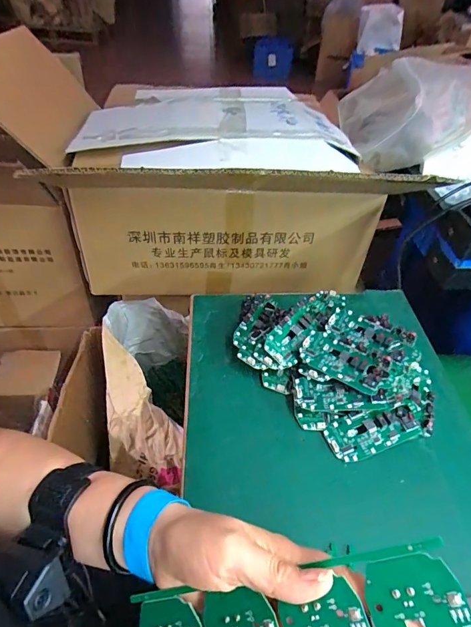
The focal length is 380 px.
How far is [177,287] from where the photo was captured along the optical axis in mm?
701

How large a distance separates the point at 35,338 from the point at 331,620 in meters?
0.842

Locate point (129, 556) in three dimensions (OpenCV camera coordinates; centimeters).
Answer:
(-6.9, 15.9, 23.5)

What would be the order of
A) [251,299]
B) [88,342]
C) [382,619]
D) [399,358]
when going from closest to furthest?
[382,619]
[399,358]
[251,299]
[88,342]

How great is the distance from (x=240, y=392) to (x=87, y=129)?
47.5 centimetres

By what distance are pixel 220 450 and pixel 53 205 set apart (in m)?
0.502

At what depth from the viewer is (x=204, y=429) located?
14.98 inches

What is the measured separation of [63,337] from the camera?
863mm

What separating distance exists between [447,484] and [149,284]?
535mm

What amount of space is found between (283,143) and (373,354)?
0.346 metres

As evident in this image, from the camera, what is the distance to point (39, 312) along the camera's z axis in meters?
0.809

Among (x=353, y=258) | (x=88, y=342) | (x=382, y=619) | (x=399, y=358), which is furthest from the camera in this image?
(x=88, y=342)

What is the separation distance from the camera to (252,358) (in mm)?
422

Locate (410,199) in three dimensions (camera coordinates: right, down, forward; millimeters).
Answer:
(278, -178, 636)

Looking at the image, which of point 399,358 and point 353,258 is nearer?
point 399,358

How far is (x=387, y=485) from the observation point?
0.345 m

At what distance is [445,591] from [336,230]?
0.551 m

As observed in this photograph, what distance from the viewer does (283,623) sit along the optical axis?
196mm

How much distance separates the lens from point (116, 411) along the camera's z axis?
0.638 m

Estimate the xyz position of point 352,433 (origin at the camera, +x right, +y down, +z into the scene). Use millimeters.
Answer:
(116, 121, 374)

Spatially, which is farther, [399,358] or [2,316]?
[2,316]

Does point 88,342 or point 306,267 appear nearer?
point 306,267

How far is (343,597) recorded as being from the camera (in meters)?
0.189
